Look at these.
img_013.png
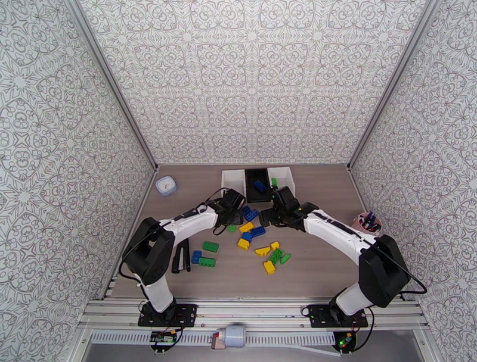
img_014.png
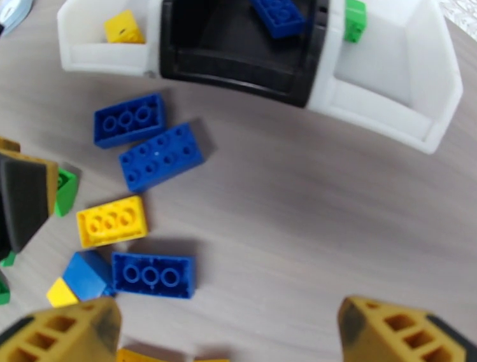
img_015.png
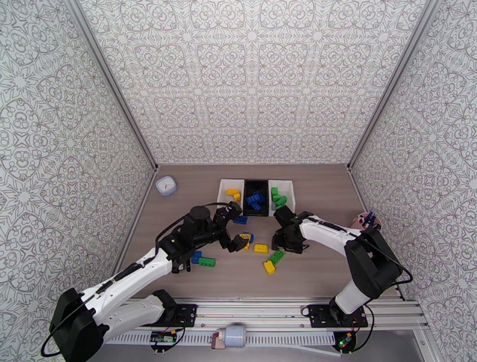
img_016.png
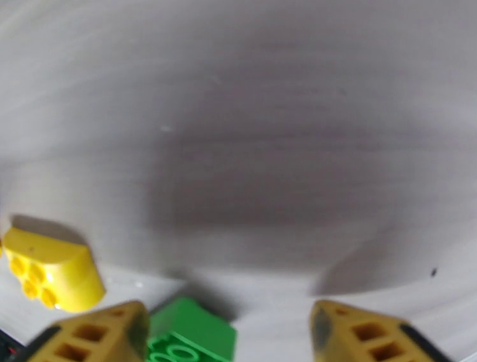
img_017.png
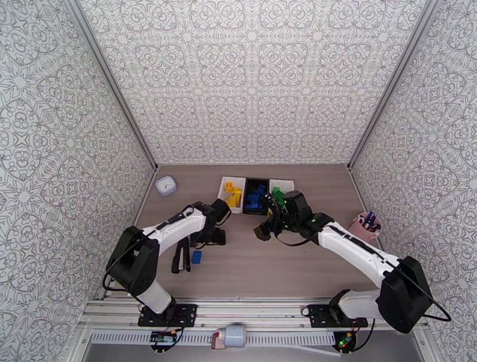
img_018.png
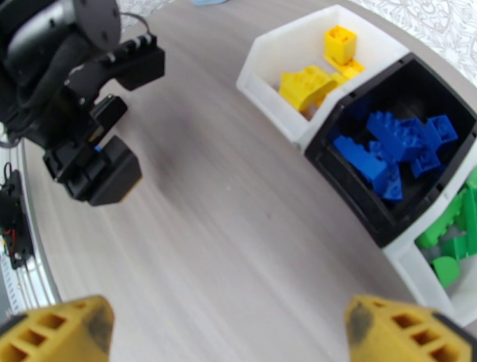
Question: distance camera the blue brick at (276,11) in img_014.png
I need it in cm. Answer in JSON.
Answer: {"estimate_cm": 20.9}

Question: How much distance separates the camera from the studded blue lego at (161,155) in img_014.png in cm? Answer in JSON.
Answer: {"estimate_cm": 19.8}

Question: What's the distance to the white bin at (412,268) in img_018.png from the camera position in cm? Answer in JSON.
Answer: {"estimate_cm": 18.2}

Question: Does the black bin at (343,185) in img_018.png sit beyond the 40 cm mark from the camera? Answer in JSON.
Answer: {"estimate": false}

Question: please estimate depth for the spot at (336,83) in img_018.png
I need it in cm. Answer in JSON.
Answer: {"estimate_cm": 27.0}

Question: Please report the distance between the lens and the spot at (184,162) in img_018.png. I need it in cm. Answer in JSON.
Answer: {"estimate_cm": 31.1}

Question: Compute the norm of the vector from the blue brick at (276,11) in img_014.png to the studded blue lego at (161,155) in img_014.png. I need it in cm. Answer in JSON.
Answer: {"estimate_cm": 16.9}

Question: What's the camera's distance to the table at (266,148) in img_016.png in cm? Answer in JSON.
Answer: {"estimate_cm": 7.6}

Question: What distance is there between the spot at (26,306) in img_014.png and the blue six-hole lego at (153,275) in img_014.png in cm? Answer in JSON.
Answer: {"estimate_cm": 19.5}

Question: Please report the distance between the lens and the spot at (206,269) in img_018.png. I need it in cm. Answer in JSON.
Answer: {"estimate_cm": 25.7}

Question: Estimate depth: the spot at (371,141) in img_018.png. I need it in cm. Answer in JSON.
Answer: {"estimate_cm": 25.2}

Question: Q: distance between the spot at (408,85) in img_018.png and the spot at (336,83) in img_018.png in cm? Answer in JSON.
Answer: {"estimate_cm": 9.9}

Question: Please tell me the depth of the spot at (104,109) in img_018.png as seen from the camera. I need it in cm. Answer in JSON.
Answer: {"estimate_cm": 33.9}

